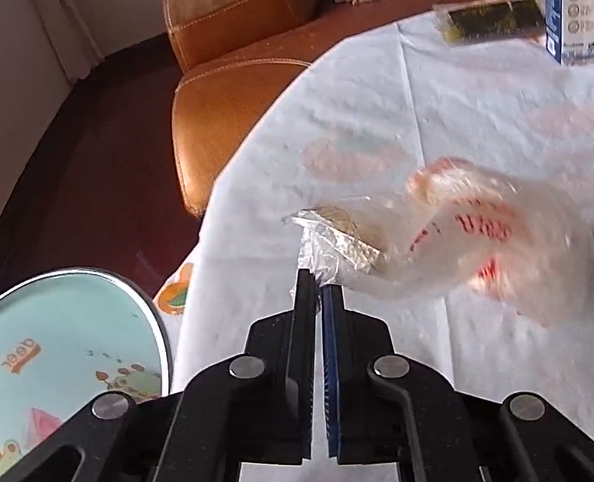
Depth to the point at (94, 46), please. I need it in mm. 2181 millimetres
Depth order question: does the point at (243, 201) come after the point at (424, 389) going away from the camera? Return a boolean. true
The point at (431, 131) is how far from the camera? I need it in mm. 272 millimetres
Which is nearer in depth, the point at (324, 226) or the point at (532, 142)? the point at (324, 226)
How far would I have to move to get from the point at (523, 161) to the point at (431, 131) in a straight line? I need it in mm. 66 millimetres
